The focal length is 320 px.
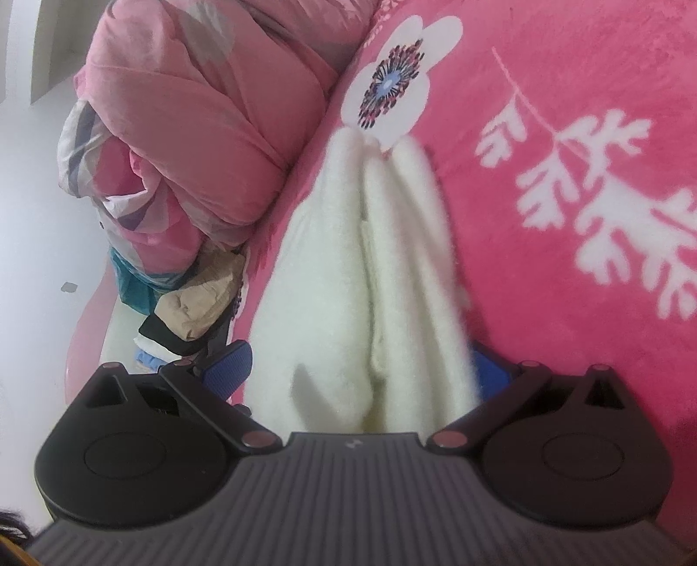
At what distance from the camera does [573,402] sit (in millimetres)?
62

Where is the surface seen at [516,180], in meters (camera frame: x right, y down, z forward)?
(0.079, -0.044, 0.139)

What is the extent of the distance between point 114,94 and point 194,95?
133mm

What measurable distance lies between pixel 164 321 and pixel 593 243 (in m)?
0.86

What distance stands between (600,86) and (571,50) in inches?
1.54

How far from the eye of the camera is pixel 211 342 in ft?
2.23

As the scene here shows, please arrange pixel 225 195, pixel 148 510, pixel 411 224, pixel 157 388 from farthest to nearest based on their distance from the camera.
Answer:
pixel 225 195 > pixel 411 224 > pixel 157 388 > pixel 148 510

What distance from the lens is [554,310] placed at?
107 mm

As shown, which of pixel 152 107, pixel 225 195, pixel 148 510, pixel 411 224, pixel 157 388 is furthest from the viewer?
pixel 225 195

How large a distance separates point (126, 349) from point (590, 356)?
142.8 centimetres

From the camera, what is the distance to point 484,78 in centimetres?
18.3

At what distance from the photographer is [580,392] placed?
0.214 feet

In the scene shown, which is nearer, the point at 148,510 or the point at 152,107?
the point at 148,510

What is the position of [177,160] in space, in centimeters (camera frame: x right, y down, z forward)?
(-28.1, -17.4, 43.9)

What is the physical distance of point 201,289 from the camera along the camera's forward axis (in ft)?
2.49

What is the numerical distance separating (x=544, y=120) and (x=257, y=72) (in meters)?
0.45

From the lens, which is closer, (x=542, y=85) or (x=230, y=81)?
(x=542, y=85)

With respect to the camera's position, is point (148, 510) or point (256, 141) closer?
point (148, 510)

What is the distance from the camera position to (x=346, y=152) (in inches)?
7.55

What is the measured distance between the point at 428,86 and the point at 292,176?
380mm

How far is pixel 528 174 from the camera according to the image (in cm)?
13.3

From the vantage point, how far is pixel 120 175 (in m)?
0.46

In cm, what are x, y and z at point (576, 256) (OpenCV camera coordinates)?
(8.5, -0.5, 10.3)
